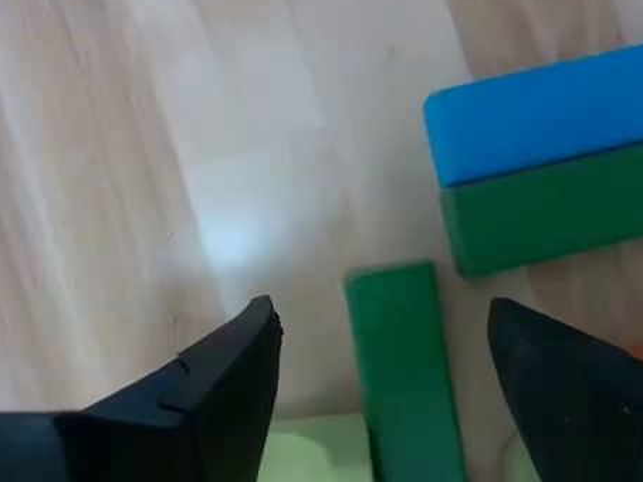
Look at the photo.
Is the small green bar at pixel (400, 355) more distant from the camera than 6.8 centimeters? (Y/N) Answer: Y
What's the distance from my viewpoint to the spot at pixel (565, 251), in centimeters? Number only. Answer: 11.7
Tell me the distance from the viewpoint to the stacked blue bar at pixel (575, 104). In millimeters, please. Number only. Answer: 116
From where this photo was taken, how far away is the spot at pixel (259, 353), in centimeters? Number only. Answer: 8.5
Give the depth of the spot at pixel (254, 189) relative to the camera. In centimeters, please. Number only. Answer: 13.4
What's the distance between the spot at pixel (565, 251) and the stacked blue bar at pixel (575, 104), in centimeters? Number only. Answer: 3.8
